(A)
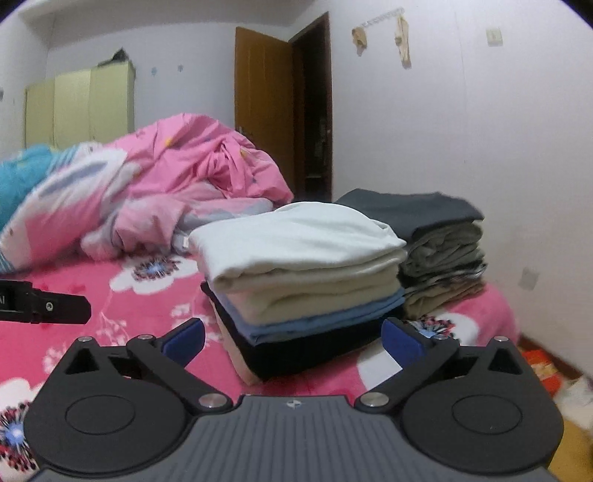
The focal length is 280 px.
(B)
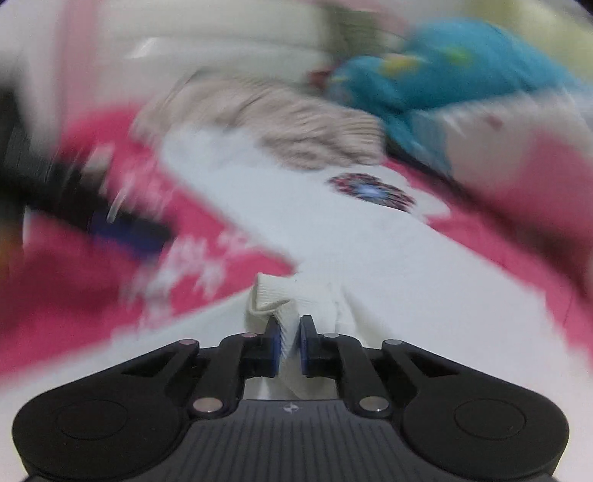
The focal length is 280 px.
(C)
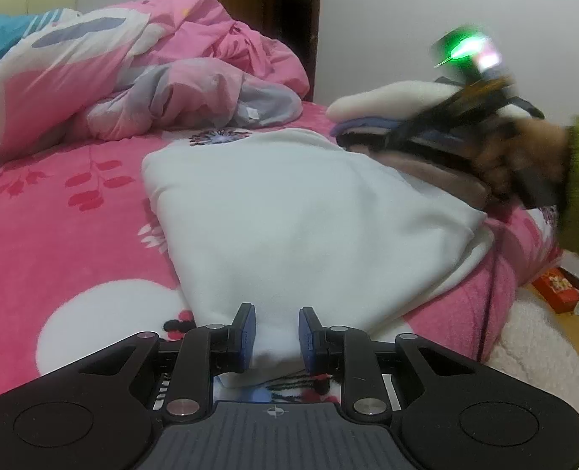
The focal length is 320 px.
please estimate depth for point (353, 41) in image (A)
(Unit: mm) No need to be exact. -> 1435mm
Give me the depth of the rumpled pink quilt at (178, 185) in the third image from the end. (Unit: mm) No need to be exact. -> 882mm
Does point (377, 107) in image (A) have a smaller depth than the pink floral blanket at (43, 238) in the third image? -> No
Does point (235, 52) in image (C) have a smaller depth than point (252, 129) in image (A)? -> Yes
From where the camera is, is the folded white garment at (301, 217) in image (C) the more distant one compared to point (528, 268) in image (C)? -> No
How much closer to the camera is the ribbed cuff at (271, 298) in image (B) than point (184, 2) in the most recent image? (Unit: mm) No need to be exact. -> 597mm
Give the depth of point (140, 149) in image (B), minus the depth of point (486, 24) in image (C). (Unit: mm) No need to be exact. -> -562mm
